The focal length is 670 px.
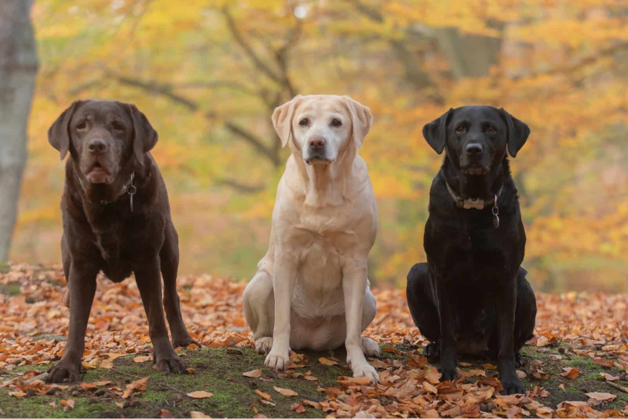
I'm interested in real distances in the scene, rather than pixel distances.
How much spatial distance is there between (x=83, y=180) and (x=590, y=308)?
6.36 metres

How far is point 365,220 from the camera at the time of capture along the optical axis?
4.19m

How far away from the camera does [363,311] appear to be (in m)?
4.56

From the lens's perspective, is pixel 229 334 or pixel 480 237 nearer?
pixel 480 237

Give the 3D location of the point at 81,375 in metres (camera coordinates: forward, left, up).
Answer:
(3.76, 1.31, -0.94)

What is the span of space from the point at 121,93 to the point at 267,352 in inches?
437

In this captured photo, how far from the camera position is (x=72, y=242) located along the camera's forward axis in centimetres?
380

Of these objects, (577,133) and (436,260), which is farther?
(577,133)

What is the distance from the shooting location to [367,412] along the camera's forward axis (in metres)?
3.61

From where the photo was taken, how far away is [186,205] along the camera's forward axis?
1583 centimetres

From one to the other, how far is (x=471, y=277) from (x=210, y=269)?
13.4 m

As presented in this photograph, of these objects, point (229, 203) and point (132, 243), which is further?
point (229, 203)

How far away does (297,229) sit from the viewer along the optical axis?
418 cm

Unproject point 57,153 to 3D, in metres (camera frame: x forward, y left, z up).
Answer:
(14.54, 5.61, 1.22)

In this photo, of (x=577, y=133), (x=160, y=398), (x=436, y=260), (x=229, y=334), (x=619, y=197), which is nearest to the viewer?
(x=160, y=398)

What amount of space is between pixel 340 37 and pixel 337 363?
1118 centimetres

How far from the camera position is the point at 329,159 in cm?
402

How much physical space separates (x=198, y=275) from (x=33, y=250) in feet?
30.3

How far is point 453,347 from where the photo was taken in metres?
4.25

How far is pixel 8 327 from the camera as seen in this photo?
5629mm

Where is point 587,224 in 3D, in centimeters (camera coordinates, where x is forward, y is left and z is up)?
(1192, -490, -28)

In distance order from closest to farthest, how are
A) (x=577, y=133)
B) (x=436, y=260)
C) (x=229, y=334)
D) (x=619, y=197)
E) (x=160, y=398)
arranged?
(x=160, y=398) → (x=436, y=260) → (x=229, y=334) → (x=577, y=133) → (x=619, y=197)

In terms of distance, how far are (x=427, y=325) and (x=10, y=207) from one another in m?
7.80
